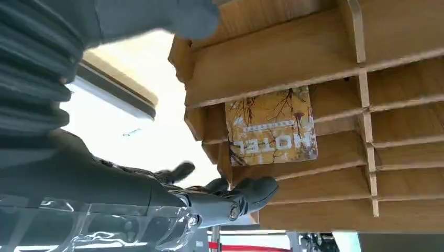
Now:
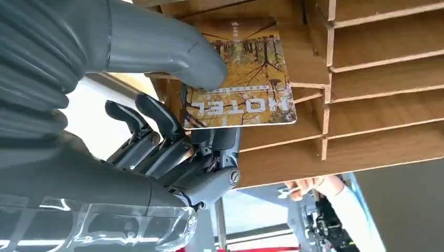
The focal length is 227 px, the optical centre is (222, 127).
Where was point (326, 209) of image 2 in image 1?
hidden
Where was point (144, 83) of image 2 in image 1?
[150, 91]
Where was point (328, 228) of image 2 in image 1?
[322, 239]
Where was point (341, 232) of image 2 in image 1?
[334, 245]
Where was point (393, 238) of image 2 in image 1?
out of view
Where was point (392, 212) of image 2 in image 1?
out of view
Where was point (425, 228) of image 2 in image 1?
out of view
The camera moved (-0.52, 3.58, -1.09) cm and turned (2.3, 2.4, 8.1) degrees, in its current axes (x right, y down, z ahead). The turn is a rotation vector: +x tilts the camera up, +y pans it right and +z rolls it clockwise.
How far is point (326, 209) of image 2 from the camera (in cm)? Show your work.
Match in image 1: hidden, so can't triangulate
Estimated depth ≈ 201.4 cm
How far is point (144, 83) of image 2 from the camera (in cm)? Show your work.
Match in image 1: (150, 91)
Lens distortion: small
Corrected for the turn = (150, 91) rotated by (-2.3, -2.4, -8.1) degrees = (136, 111)
Disparity in y = 111 − 83 = 28 px
Pixels from centre = 111 − 127 = -16 px
Depth = (focal length × move down − pixels from centre × move ahead) / disparity = (227 × 3.58 − (-16) × (-1.09)) / 28 = (812.66 − 17.44) / 28 = 795.22 / 28 = 28.4 cm
